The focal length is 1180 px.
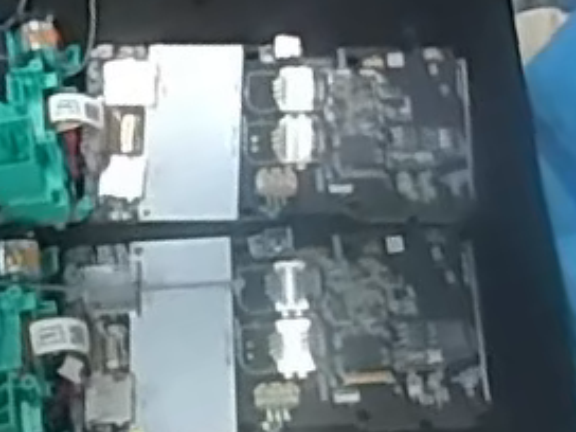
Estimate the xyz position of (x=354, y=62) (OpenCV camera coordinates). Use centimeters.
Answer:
(2.3, -5.4, 41.2)

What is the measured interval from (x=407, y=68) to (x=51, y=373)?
0.16 metres

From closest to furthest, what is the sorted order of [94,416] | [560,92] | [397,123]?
[94,416] → [397,123] → [560,92]

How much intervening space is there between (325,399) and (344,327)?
0.02 m

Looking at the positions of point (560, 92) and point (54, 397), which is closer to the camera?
point (54, 397)

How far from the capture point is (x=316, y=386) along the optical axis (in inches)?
14.30

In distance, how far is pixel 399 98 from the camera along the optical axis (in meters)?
0.41

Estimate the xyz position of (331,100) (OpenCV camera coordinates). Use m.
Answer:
(0.015, -0.040, 0.405)

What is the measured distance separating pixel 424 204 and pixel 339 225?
29 millimetres

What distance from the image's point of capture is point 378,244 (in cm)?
38.3

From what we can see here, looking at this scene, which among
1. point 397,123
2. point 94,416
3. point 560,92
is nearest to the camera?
point 94,416

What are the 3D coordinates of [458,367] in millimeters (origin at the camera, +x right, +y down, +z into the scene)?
(53, 47, 365)

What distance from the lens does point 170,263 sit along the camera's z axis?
0.38 m

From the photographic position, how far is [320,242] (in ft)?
1.26

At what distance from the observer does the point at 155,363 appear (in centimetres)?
36.8

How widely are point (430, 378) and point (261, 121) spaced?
4.15 inches

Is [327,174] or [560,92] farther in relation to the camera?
[560,92]

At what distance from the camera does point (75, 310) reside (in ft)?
1.24

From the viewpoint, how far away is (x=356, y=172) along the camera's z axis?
1.289 ft

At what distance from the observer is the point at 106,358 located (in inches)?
14.53

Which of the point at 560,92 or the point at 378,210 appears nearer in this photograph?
the point at 378,210

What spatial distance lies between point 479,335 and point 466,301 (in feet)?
0.04

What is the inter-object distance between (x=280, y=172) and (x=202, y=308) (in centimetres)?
5.2
